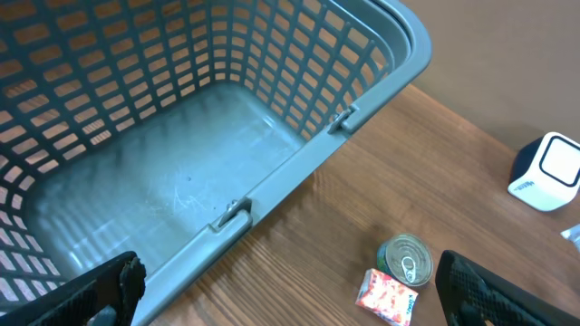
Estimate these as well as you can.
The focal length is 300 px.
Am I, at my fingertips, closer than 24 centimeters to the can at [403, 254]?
No
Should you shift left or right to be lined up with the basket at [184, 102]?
Left
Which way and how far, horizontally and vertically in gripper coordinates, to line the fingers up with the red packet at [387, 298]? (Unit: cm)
13.2 centimeters to the right, then 26.6 centimeters down
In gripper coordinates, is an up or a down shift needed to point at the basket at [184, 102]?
Down
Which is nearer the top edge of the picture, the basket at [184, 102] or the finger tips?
The basket at [184, 102]
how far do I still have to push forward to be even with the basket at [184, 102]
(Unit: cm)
39.8 centimeters
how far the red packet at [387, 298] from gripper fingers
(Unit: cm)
36.1 centimeters
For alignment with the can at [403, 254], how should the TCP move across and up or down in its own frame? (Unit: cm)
16.7 centimeters to the right, then 23.8 centimeters down
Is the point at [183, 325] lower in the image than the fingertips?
Yes
